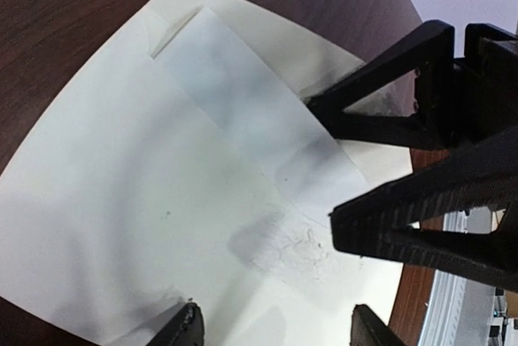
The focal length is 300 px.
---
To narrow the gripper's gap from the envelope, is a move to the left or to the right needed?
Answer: Left
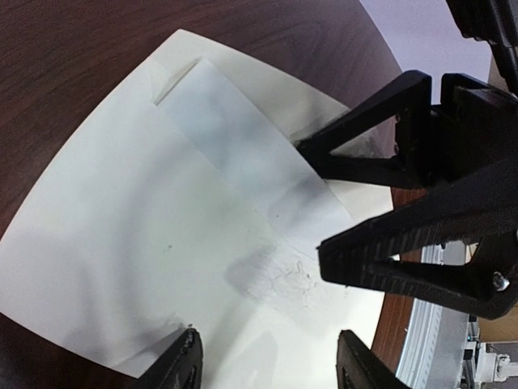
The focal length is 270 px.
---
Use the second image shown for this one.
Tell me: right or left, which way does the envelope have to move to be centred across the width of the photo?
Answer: Right
